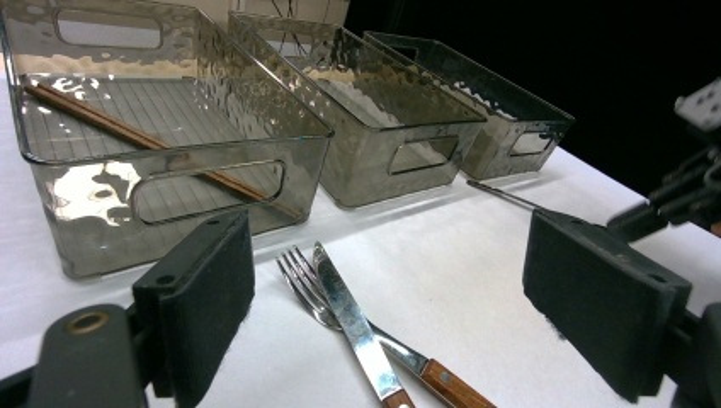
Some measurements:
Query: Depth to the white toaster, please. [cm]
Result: I can't spot any white toaster.
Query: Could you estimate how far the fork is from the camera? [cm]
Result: 24.0 cm from the camera.
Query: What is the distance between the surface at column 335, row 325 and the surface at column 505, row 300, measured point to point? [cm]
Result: Just about 13.7 cm.
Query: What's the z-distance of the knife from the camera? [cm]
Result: 21.7 cm from the camera.
